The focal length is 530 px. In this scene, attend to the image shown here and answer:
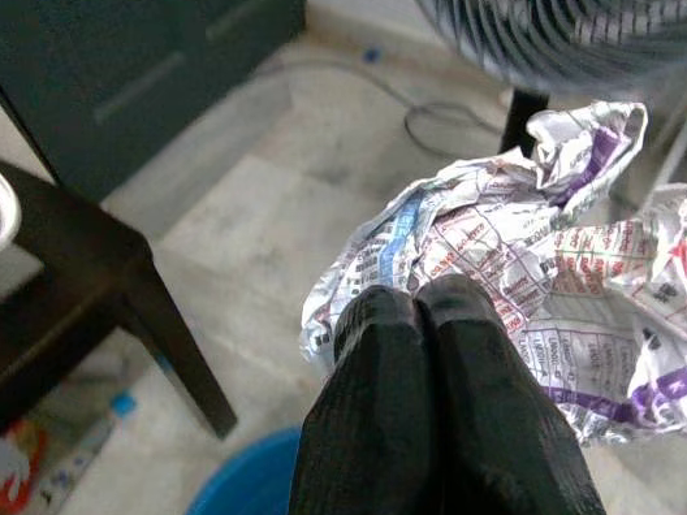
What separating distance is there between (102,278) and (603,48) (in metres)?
0.412

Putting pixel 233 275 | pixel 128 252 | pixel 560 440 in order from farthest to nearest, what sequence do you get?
pixel 233 275 > pixel 128 252 > pixel 560 440

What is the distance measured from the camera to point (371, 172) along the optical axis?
106.4cm

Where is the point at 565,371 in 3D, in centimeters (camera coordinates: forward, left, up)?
(12.3, -5.4, -2.8)

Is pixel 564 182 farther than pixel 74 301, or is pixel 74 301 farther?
pixel 74 301

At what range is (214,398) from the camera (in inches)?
27.35

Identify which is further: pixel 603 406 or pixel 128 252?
pixel 128 252

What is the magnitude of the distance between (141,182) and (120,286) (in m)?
0.691

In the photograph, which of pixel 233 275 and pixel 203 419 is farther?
pixel 233 275

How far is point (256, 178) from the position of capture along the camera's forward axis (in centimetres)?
106.8

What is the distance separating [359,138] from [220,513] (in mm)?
807

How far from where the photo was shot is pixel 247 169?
1.087 m

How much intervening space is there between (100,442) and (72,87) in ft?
1.864

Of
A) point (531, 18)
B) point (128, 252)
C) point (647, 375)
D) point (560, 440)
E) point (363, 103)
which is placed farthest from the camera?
point (363, 103)

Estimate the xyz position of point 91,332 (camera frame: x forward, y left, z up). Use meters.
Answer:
(0.445, 0.209, -0.063)

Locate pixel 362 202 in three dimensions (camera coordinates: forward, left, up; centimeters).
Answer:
(101.7, -3.9, 10.6)

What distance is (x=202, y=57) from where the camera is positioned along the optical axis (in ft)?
3.590

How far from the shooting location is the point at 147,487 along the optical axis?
0.743m

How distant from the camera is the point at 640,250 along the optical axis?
120mm

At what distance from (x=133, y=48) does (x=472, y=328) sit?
1.033m

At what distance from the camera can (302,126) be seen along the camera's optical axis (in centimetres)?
115.7

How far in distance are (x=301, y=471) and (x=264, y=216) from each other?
96.8cm

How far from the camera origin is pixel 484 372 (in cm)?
6.5
